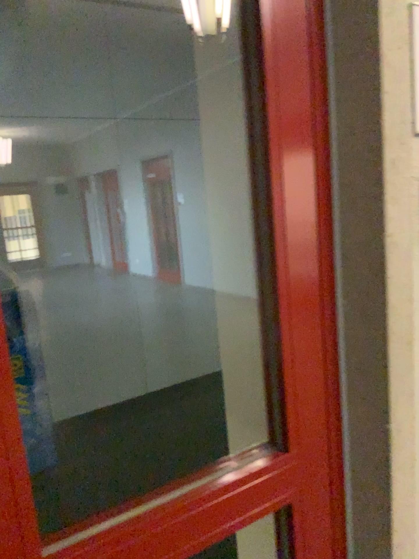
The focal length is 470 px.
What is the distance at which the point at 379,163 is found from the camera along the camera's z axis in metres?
0.74

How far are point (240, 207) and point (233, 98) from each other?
0.30 meters

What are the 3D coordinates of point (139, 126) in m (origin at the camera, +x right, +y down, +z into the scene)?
(-0.51, -1.08, 3.42)

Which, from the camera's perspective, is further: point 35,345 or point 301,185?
point 35,345

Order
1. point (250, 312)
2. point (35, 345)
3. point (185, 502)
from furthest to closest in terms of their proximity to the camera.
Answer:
point (35, 345), point (250, 312), point (185, 502)

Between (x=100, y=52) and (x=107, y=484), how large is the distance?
2.78 metres

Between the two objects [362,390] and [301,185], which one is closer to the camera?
[301,185]

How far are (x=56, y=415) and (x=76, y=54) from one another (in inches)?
96.7

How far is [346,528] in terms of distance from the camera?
891 mm

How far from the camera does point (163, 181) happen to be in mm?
3557

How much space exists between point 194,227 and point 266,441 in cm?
295

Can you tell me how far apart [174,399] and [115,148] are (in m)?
1.94

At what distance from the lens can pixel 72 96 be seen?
3.15 m

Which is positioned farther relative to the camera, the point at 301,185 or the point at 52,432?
the point at 52,432

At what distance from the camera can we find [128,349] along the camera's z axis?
3.54 m

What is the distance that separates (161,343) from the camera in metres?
3.68

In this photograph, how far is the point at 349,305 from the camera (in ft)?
2.66

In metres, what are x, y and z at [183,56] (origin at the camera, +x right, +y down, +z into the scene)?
(-0.19, -1.66, 3.57)

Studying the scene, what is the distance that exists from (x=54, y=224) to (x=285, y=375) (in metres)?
2.70

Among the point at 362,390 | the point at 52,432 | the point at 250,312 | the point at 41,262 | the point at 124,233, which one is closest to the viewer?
the point at 362,390

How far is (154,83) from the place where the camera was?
3.46 meters

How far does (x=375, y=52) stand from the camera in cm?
73

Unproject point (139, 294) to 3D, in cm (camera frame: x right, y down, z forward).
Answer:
(-52, 16, 355)
